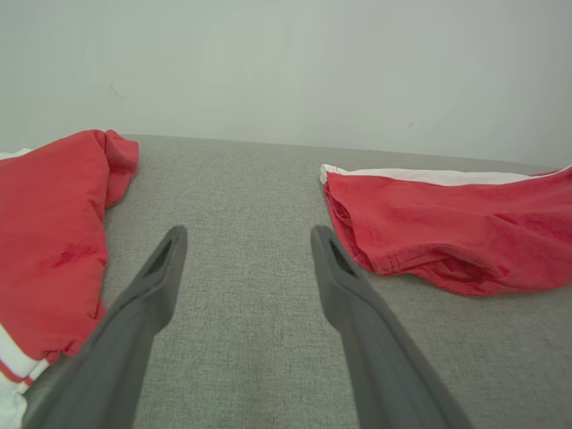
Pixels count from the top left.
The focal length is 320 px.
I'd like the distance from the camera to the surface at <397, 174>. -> 32.8 cm
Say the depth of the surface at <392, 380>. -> 6.2 cm
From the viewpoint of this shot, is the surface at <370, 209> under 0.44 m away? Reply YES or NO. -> YES
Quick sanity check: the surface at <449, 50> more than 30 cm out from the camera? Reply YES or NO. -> YES
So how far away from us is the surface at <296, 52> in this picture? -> 51.6 cm
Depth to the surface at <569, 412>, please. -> 17.6 cm
